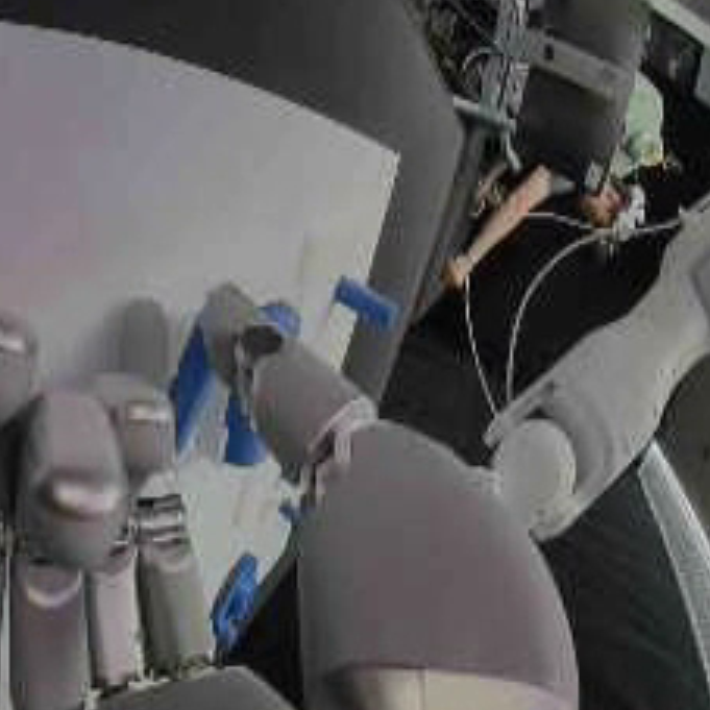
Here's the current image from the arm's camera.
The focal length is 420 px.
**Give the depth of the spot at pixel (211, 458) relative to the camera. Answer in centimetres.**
21.0 cm

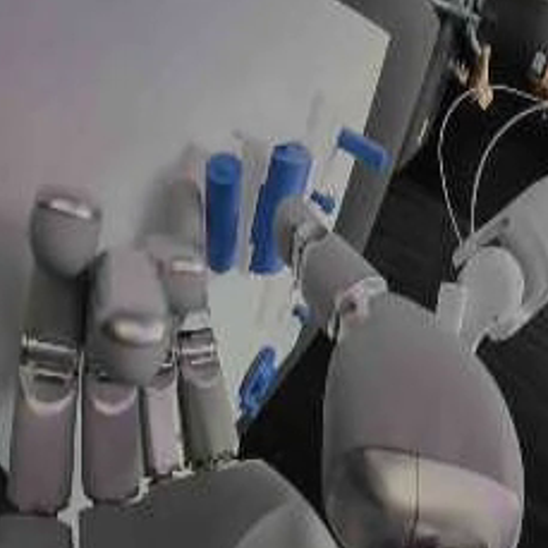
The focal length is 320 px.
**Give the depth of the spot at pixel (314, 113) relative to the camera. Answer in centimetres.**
21.4 cm

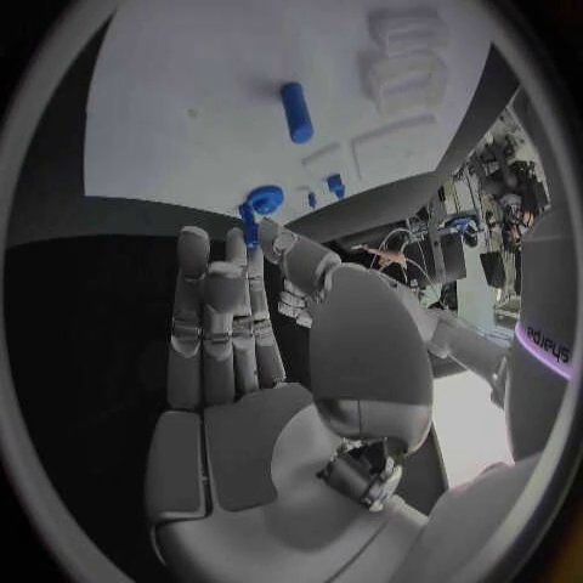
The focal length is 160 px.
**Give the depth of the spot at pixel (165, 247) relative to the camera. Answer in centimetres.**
27.4 cm

